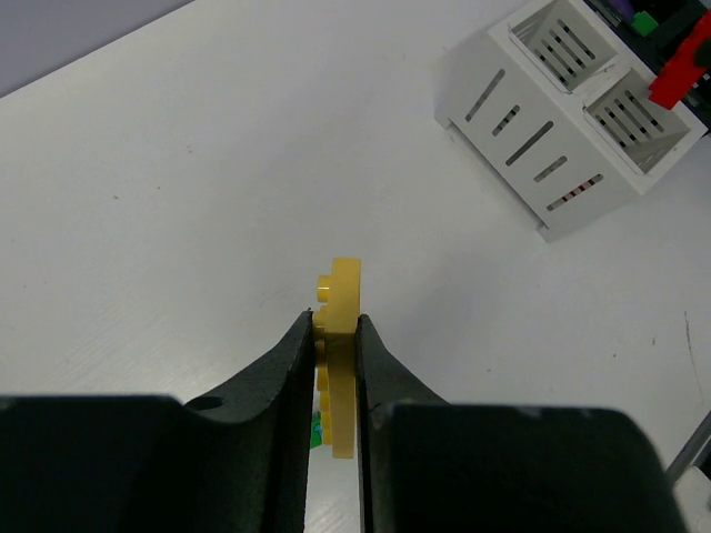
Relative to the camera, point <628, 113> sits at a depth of 41.2 centimetres.
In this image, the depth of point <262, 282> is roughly 40.9 centimetres.
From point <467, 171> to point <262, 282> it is 25.0 centimetres.
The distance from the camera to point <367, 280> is 42.7 centimetres.
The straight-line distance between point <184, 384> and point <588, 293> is 41.5 centimetres.
